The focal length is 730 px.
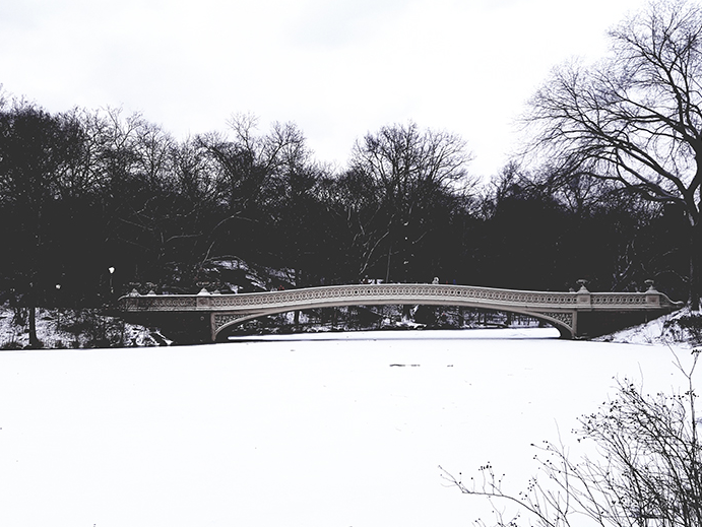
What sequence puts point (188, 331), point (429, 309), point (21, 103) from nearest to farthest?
point (188, 331), point (21, 103), point (429, 309)

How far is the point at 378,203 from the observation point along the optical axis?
45.5m

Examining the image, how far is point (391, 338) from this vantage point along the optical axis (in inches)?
1227

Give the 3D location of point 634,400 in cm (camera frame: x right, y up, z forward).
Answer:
(202, -98, 509)

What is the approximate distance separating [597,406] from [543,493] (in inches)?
222

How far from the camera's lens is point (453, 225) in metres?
51.3

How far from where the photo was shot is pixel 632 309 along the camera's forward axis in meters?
30.8

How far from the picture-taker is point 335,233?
47.1m

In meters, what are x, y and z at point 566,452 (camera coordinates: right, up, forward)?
(2.25, -1.97, 7.49)

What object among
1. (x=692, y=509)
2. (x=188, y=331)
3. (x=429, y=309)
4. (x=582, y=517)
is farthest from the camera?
(x=429, y=309)

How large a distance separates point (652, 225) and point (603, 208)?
10173mm

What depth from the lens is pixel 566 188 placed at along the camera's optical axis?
1084 inches

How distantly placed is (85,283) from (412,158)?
2130 centimetres

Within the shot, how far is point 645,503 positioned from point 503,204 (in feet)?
160

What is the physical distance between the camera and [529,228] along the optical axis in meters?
49.6

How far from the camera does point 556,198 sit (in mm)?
35721

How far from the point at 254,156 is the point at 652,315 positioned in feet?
95.3

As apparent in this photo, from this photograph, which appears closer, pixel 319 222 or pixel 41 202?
pixel 41 202

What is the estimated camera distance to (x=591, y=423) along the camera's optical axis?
850cm

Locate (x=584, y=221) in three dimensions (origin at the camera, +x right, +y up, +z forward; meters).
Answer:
(14.73, 2.63, 45.10)

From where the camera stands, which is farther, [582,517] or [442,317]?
[442,317]

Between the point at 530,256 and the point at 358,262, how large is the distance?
12110 millimetres

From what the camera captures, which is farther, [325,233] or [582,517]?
[325,233]
